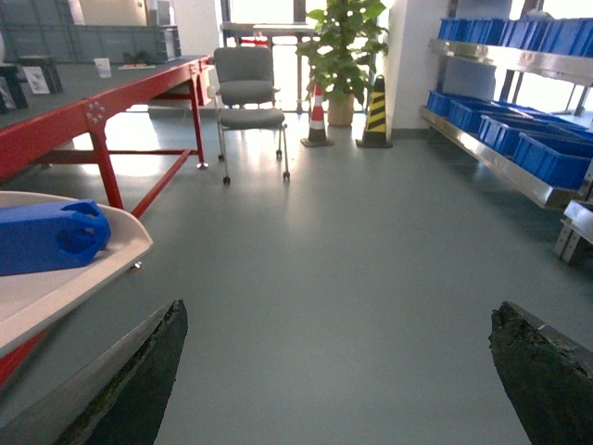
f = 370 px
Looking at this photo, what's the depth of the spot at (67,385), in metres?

0.07 metres

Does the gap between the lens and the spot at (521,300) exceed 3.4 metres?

No

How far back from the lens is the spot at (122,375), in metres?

0.07 metres

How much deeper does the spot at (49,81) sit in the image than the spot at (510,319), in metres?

1.36 metres

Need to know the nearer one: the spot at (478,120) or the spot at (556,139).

The spot at (556,139)

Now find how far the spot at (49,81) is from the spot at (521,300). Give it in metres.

2.16 metres

